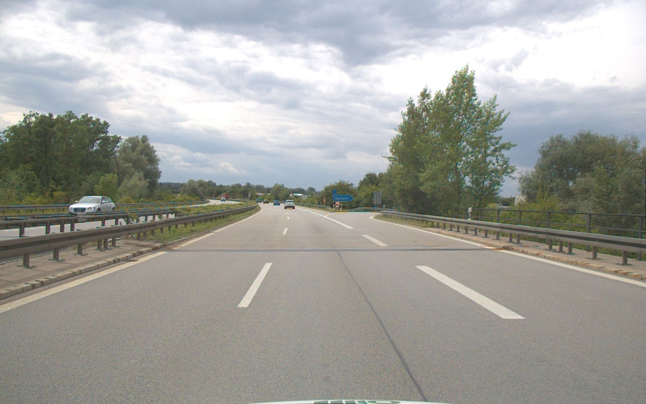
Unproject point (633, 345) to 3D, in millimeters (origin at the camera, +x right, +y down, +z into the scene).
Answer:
(3296, 1507, 5869)

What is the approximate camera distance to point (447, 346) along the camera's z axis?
19.4ft

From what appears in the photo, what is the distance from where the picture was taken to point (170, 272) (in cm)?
1222

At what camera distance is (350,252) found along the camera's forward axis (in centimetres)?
1714

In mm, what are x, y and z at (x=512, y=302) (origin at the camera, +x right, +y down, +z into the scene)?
(2866, 1535, 8431)

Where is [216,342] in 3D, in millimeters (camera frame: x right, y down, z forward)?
(-1246, 1527, 6050)

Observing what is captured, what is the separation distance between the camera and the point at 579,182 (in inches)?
2440

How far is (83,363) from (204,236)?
66.6 ft

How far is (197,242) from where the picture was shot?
71.8 feet

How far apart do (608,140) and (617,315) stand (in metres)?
65.6

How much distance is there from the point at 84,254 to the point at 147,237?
556 centimetres

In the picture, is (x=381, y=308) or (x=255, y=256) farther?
(x=255, y=256)

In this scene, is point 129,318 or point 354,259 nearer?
point 129,318

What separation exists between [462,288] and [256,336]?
4.86 m

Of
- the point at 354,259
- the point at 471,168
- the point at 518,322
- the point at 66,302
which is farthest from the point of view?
the point at 471,168

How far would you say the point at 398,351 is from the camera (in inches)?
223

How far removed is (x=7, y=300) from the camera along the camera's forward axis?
338 inches

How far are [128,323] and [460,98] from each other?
34.8 meters

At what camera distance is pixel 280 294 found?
31.0ft

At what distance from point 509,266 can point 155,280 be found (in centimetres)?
821

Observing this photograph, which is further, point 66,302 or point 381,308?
point 66,302

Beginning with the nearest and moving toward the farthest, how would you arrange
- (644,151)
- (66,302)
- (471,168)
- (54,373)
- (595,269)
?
1. (54,373)
2. (66,302)
3. (595,269)
4. (471,168)
5. (644,151)

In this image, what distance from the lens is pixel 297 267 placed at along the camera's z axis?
43.7ft
